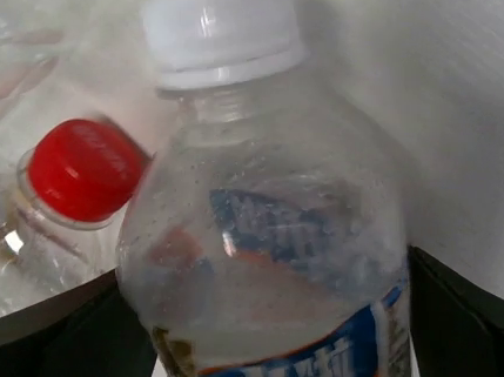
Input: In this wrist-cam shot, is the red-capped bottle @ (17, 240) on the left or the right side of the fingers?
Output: From the hand's current position, the red-capped bottle @ (17, 240) is to the left.
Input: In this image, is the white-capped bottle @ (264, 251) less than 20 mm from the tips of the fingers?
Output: no
